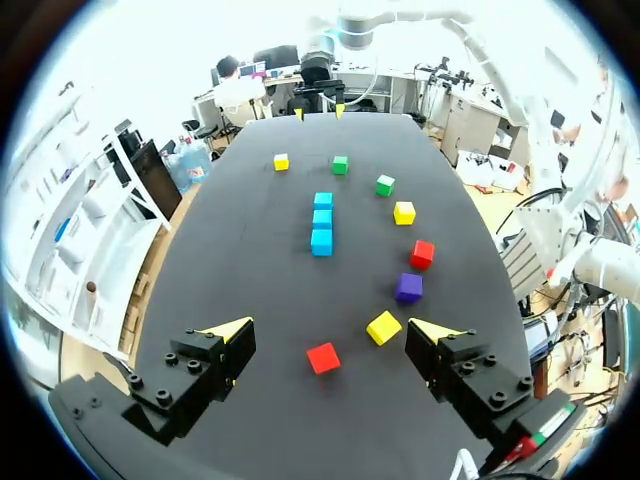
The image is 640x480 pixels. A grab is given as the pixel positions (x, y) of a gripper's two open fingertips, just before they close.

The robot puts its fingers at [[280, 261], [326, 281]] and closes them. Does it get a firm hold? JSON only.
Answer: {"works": false, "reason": "misses"}

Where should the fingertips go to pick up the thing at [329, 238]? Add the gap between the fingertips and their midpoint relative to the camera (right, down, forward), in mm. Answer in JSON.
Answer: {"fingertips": [[306, 246], [338, 246]], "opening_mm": 51, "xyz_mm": [-11, 3, 337]}

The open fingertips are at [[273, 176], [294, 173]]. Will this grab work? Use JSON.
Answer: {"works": false, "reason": "misses"}

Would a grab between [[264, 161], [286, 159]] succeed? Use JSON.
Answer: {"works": false, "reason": "slips"}

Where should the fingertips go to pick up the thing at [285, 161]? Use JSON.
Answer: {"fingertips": [[272, 166], [292, 164]]}

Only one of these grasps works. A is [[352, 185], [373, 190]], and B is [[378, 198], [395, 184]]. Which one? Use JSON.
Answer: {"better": "B", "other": "finger_hits_object"}

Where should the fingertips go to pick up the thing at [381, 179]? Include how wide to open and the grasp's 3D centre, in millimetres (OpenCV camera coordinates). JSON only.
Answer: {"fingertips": [[373, 185], [396, 194]], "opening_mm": 53, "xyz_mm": [114, -115, 417]}

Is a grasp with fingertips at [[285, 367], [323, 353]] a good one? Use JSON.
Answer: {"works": false, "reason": "finger_hits_object"}

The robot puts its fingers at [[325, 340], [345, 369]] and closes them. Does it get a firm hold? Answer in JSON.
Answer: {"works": true}

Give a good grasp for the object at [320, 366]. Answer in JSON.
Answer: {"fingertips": [[305, 367], [344, 352]]}

